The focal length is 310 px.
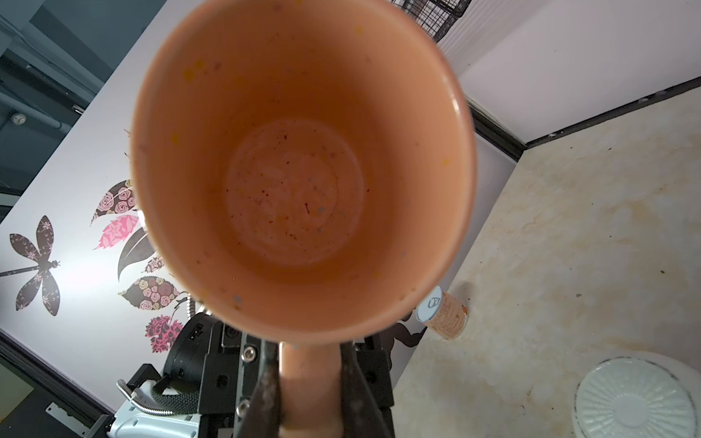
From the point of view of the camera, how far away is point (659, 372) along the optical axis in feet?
0.826

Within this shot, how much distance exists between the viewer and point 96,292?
0.638 meters

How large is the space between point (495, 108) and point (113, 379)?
42.04 inches

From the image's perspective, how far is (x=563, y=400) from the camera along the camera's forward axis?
1.295ft

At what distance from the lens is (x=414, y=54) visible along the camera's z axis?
69mm

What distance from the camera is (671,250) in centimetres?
38.9

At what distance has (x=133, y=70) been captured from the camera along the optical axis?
0.670m

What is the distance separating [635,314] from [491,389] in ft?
0.656

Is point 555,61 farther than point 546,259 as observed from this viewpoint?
Yes

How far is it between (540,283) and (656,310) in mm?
153

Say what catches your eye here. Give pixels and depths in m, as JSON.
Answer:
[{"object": "handle", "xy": [308, 409], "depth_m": 0.083}]

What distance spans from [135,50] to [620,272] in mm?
999

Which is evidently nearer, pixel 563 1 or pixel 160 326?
pixel 563 1

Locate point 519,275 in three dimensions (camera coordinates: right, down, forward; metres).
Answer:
(0.280, 0.087, 0.566)

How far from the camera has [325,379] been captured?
3.32 inches

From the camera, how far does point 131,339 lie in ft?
2.126

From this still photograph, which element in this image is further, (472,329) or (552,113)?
(552,113)

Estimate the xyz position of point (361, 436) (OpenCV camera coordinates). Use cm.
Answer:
(0.2, 4.3, 6.7)
